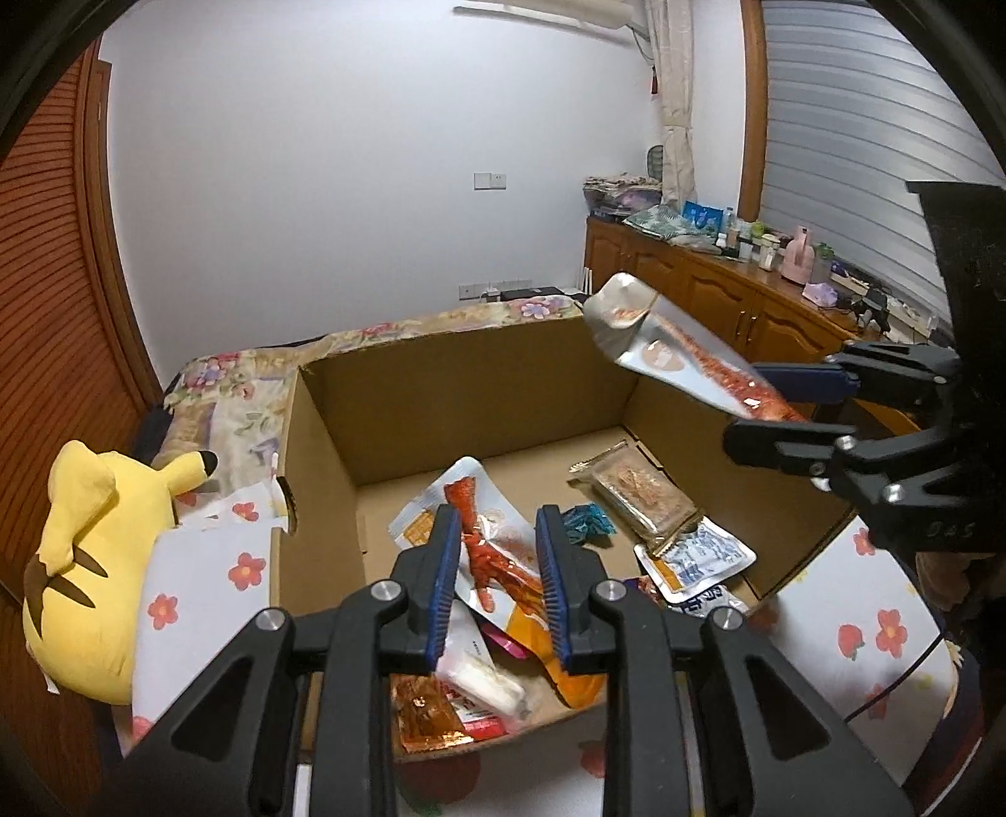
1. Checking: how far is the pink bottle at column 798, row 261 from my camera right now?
approx. 109 centimeters
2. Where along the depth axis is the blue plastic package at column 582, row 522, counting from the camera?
approx. 28 centimeters
